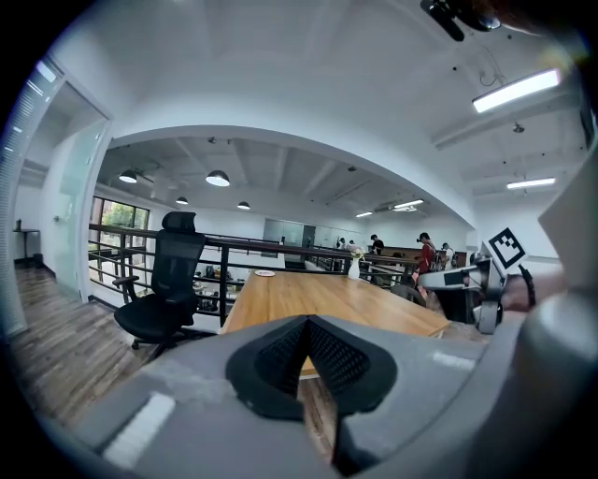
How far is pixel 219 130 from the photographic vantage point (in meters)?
1.166

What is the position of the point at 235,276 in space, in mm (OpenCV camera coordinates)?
(-3122, 1603, 6219)

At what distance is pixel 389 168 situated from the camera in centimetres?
157.9

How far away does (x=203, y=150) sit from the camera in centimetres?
335.1

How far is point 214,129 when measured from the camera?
3.754ft

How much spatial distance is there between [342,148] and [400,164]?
3.287 ft

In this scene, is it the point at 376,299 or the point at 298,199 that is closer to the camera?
the point at 376,299

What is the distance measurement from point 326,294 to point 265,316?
43.4cm

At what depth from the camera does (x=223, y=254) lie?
1.218 metres

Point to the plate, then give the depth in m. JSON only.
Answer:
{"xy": [263, 274], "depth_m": 1.028}

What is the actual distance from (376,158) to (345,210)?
5466mm

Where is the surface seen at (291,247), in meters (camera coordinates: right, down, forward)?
(-0.098, 0.048, 1.369)

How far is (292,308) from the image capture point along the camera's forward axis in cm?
58.7

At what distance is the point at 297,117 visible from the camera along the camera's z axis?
130.6 centimetres

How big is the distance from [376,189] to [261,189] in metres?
4.746

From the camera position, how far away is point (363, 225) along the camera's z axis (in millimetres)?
7026

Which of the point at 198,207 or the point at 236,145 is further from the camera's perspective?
the point at 198,207
